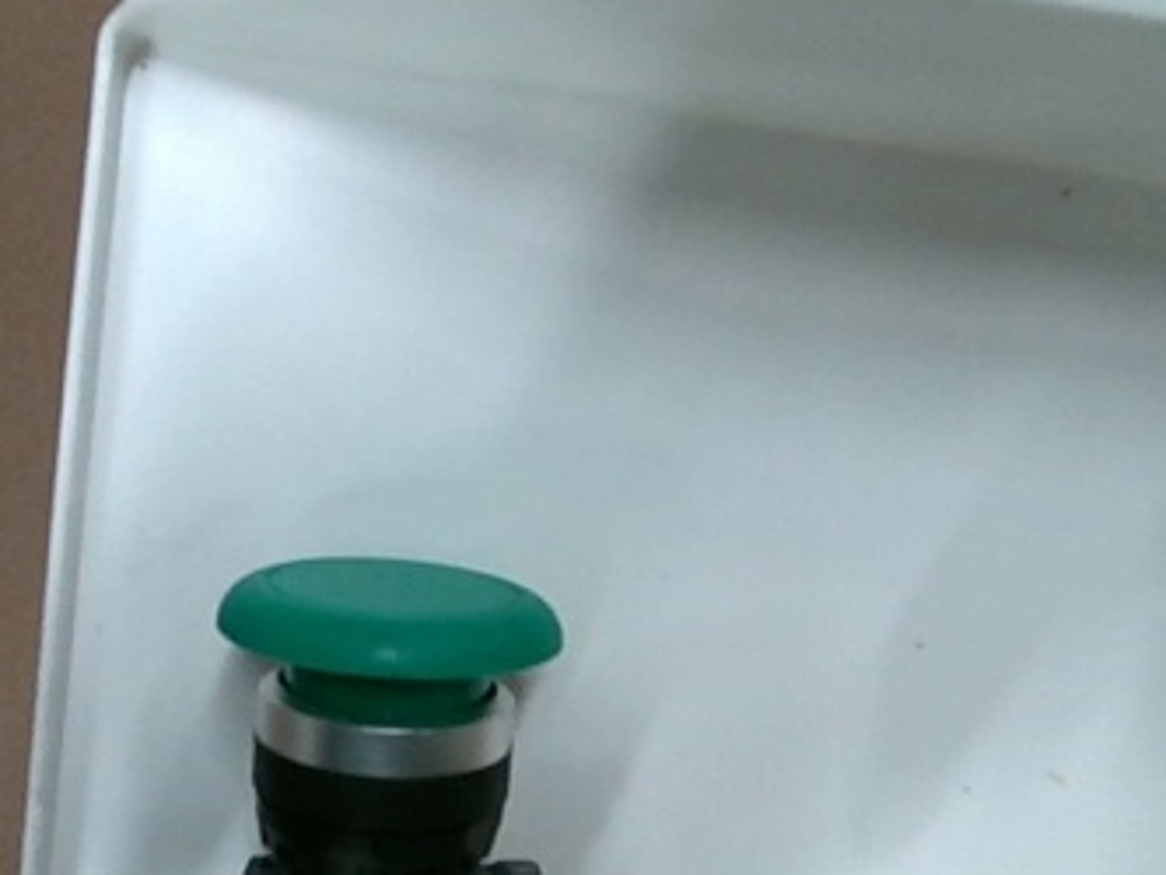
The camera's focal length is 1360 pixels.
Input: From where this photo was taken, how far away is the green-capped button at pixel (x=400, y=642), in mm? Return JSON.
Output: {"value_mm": 150}
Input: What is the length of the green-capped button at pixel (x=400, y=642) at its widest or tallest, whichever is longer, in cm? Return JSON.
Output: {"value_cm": 4}
